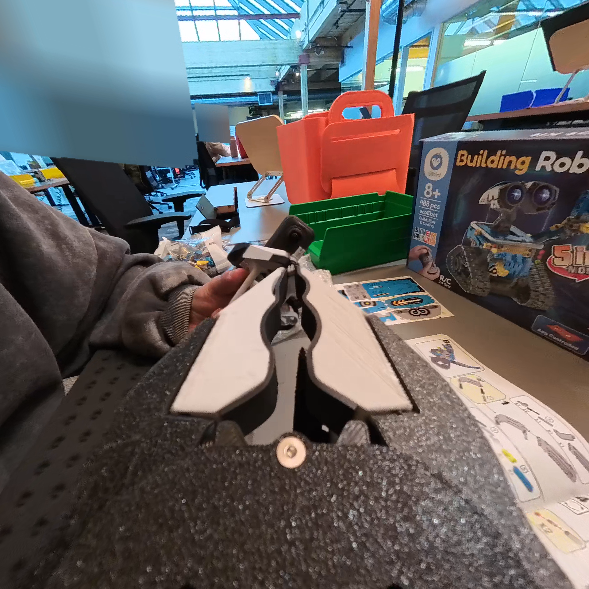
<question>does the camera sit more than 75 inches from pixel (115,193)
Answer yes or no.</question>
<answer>No</answer>
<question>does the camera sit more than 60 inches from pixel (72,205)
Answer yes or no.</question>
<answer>Yes</answer>
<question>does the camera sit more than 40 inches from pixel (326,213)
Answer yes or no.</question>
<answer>No</answer>
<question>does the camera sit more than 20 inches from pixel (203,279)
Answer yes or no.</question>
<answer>No</answer>
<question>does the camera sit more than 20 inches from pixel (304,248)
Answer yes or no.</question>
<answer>No</answer>
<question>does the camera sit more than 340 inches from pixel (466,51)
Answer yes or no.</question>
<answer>No</answer>
